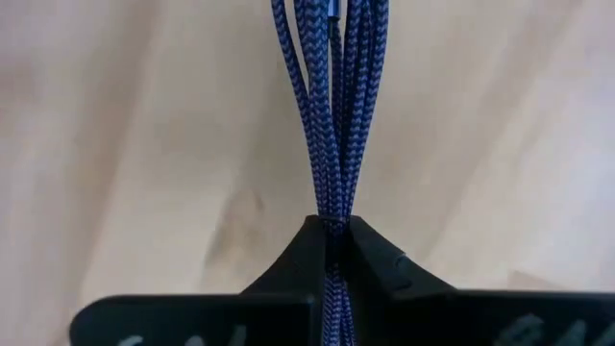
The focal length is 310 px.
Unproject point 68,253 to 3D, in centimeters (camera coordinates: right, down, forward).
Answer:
(-9.1, 3.0, 11.9)

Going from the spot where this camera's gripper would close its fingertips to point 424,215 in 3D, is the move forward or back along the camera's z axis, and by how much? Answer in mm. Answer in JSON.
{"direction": "forward", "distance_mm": 23}

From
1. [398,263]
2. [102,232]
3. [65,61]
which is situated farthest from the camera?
[102,232]

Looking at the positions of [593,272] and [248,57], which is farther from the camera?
[593,272]

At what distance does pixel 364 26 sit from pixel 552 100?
87 mm

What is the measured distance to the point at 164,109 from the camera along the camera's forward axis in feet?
0.35

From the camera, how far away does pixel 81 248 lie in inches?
4.66

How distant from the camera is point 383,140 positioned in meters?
0.12

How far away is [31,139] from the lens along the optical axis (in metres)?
0.10

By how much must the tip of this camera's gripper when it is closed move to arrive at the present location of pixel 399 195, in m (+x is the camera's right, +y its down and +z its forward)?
(0.028, -0.010, 0.019)

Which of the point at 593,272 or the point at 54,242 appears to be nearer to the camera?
the point at 54,242

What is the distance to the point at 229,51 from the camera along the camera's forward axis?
4.01 inches

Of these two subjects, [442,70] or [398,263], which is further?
[442,70]

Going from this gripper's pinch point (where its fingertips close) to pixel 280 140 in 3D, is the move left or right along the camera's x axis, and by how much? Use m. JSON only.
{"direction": "left", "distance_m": 0.020}

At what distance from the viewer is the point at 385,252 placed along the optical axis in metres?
0.08

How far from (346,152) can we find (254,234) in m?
0.06

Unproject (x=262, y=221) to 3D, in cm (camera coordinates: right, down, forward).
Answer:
(-1.7, 1.8, 12.4)

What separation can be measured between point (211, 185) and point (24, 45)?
0.231 feet

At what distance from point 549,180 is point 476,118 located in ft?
0.16

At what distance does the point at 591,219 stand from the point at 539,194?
3.4 centimetres

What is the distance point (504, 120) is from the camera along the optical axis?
12.2 centimetres

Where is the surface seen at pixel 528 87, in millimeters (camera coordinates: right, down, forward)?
(86, -34, 119)

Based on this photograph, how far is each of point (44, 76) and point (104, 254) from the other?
0.07 meters

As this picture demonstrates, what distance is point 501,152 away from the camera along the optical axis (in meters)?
0.13

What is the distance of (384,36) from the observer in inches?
3.63

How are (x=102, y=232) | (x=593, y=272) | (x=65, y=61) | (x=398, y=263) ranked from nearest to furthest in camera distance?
1. (x=398, y=263)
2. (x=65, y=61)
3. (x=102, y=232)
4. (x=593, y=272)

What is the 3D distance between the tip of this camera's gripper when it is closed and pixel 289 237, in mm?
27
